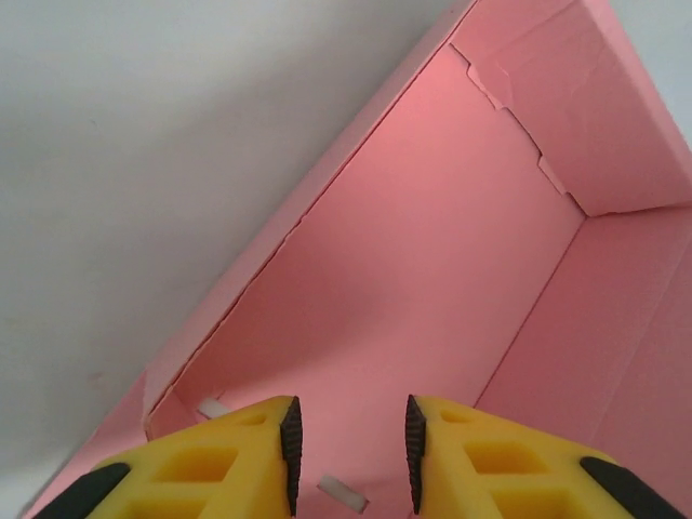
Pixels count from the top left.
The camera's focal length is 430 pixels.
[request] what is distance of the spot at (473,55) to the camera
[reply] About 14.7 cm from the camera.
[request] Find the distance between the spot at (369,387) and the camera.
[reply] Depth: 13.6 cm.
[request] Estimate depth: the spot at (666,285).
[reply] Its depth is about 13.4 cm.
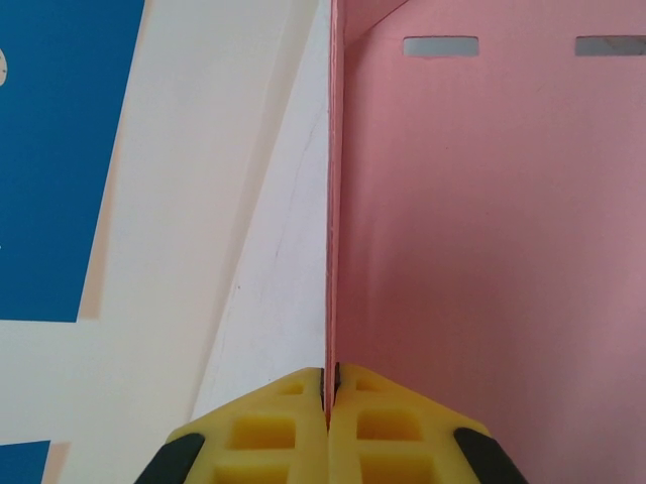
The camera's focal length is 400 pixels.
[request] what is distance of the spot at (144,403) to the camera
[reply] About 40.1 cm from the camera.
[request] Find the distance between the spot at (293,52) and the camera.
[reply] Depth: 34.7 cm.
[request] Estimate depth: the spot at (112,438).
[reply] Its depth is about 39.8 cm.
